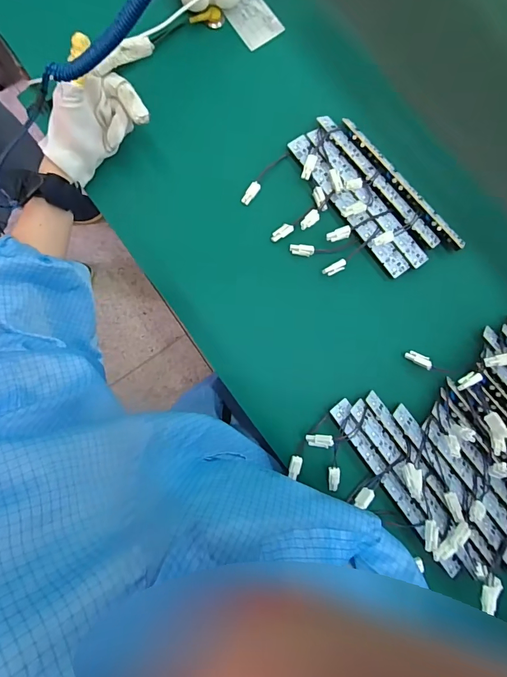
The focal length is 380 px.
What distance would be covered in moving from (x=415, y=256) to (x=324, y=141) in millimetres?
165

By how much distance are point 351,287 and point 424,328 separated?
0.090 meters

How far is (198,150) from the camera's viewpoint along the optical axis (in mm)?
434

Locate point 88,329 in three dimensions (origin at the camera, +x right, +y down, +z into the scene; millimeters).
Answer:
(-181, -10, 418)

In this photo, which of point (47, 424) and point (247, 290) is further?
point (247, 290)

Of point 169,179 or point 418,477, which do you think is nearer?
point 418,477

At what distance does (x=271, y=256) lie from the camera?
0.423 metres

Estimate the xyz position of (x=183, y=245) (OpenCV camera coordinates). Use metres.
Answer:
(-0.077, -0.103, 0.418)

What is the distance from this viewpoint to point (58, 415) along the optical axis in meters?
0.270

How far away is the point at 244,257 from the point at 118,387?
0.876 m

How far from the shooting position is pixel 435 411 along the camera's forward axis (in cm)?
39.5

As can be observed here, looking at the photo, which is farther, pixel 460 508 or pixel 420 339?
pixel 420 339

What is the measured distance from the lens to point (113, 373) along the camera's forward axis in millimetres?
1181

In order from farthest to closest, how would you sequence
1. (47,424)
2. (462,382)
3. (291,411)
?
(291,411) → (462,382) → (47,424)

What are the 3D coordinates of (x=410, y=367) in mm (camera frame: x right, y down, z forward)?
(166, 31, 410)

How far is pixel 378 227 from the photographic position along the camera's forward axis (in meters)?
0.419

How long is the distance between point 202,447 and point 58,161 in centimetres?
31.8

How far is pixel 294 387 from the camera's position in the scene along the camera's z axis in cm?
41.3

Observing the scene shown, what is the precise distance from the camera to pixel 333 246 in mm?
419

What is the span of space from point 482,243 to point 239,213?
0.891 ft

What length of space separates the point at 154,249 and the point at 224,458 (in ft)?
0.759

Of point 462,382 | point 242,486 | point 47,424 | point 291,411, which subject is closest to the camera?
point 47,424

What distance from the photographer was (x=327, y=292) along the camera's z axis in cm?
41.4
